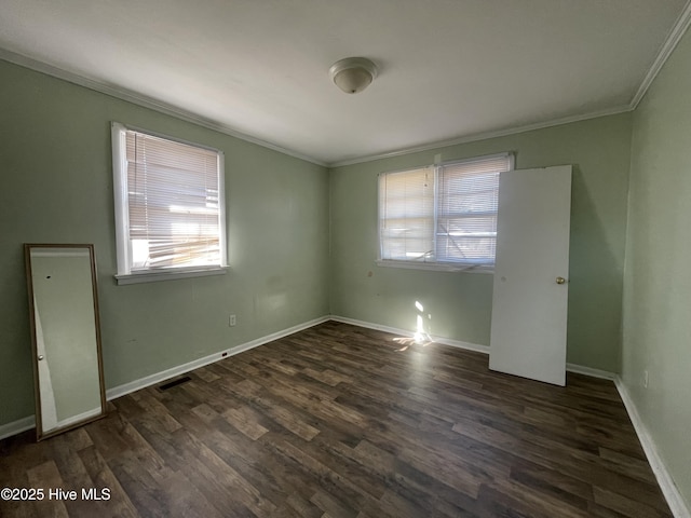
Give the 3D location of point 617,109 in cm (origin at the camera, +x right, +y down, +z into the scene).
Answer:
(245, -135, 242)

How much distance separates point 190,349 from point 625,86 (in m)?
4.43

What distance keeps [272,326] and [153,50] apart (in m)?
2.92

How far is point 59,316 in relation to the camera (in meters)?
1.92

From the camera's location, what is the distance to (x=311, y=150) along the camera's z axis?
369 cm

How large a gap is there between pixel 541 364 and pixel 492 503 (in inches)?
65.0

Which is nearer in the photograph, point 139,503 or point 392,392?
point 139,503

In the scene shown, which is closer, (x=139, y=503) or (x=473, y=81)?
(x=139, y=503)

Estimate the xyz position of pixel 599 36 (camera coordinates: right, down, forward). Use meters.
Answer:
(1.48, -1.30, 1.56)

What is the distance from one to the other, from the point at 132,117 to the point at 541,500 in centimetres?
383

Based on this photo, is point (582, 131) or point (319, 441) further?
point (582, 131)

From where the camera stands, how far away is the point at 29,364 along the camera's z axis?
6.15ft

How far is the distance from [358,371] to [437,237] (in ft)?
6.22

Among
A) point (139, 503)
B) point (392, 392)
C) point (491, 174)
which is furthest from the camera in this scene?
point (491, 174)

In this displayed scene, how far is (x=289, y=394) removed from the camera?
7.61ft

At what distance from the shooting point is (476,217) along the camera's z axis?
10.3ft

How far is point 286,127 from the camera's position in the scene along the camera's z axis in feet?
9.60

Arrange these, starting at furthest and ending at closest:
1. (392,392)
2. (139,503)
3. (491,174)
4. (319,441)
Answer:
(491,174) > (392,392) > (319,441) > (139,503)

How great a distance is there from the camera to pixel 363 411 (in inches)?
82.1

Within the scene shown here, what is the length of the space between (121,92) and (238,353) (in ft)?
8.83

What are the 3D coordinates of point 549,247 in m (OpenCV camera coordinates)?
(1.93, -0.11, 2.55)

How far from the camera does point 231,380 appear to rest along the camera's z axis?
8.36 ft

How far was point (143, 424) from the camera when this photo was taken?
75.9 inches
